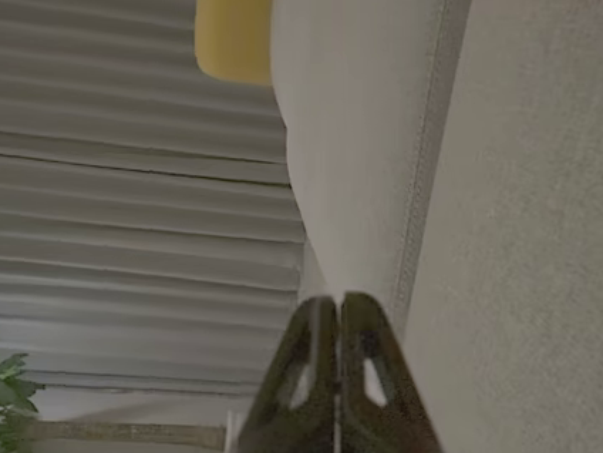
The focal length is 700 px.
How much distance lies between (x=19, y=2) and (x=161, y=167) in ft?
3.449

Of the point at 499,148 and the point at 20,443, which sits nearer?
the point at 499,148

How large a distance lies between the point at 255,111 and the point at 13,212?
1.436 meters

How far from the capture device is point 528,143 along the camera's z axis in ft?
0.834

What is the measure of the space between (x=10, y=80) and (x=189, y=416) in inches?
81.82

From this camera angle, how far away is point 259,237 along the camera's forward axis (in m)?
4.025

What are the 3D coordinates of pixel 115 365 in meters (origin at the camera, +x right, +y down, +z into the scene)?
(-1.117, 0.841, 4.253)

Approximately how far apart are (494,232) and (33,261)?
4.056m

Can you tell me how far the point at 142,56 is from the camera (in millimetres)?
3676

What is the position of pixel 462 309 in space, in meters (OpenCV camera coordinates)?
(0.070, 0.036, 0.302)

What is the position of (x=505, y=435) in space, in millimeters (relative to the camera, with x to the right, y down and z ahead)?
(73, 74, 243)

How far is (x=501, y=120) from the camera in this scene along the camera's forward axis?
0.285 metres

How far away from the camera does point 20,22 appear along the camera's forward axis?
3.592m

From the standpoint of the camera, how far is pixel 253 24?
9.303ft

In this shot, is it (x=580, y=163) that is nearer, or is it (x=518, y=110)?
(x=580, y=163)

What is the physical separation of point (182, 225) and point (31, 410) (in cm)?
123.8

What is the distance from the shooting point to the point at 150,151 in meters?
3.836

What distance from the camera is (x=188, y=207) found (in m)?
3.950

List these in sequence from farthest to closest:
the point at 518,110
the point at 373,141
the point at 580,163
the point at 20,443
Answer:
1. the point at 20,443
2. the point at 373,141
3. the point at 518,110
4. the point at 580,163

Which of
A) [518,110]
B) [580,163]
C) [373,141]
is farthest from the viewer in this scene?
[373,141]

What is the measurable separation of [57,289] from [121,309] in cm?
37.3

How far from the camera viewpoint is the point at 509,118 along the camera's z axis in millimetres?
275
